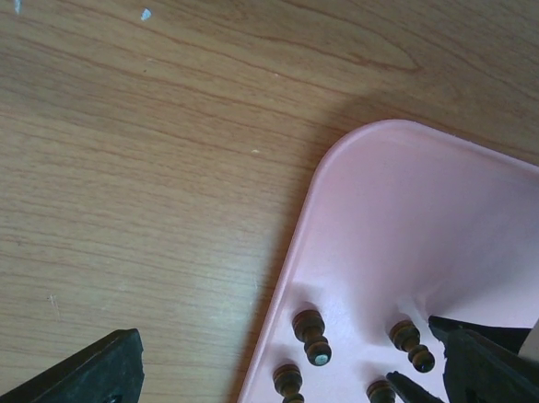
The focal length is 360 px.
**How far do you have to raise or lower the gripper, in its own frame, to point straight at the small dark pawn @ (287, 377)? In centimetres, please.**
8.0 centimeters down

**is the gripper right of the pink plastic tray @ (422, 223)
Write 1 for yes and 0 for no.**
0

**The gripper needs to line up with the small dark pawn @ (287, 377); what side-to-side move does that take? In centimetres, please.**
0.3 centimeters to the left

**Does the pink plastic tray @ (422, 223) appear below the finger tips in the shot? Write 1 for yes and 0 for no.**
0

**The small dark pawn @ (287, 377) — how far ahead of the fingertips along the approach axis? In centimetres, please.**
6.3 centimeters

